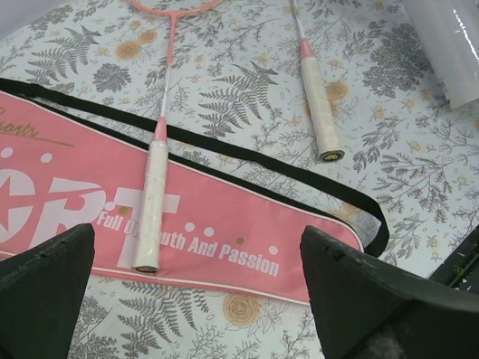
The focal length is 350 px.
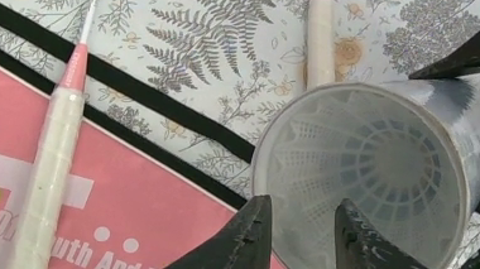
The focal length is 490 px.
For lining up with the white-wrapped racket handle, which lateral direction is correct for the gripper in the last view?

left

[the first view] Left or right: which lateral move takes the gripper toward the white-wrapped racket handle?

right

